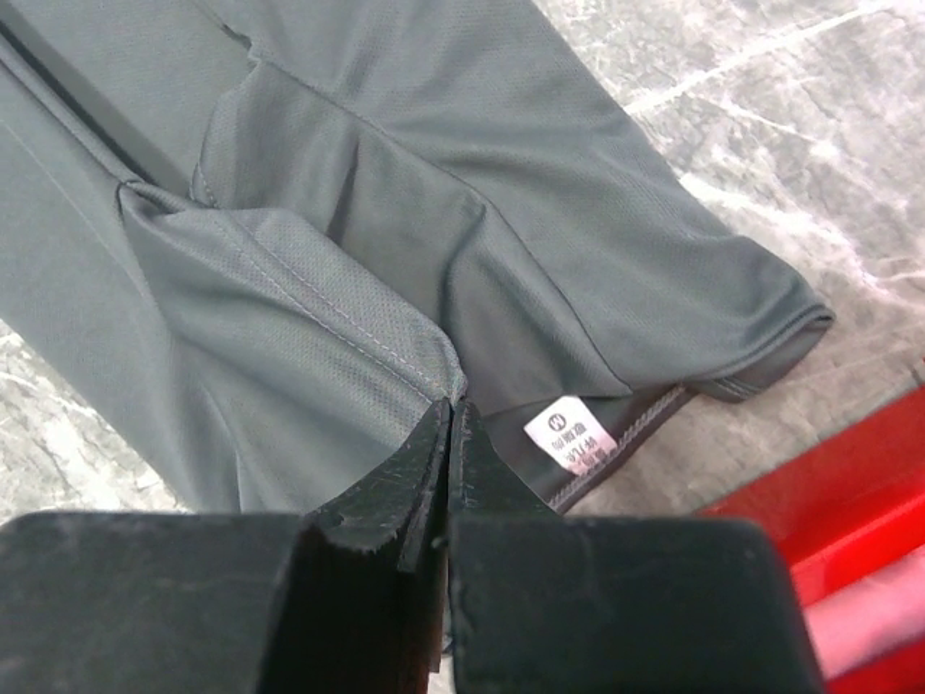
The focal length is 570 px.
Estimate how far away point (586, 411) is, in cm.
22.2
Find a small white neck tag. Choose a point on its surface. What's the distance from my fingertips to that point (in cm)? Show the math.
Where the fingertips would meet: pixel (453, 414), depth ≈ 14.9 cm
Small white neck tag: pixel (564, 430), depth ≈ 22.4 cm
Forward = object depth - fingertip depth = 22.4 - 14.9 = 7.5 cm
Right of the fingertips ≈ 4.1 cm
Down from the fingertips ≈ 1.5 cm
Total distance = √(forward² + right² + down²) = √(7.5² + 4.1² + 1.5²) = 8.7 cm
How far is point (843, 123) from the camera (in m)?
0.205
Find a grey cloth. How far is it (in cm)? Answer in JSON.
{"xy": [291, 216], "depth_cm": 18.9}
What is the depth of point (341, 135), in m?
0.202
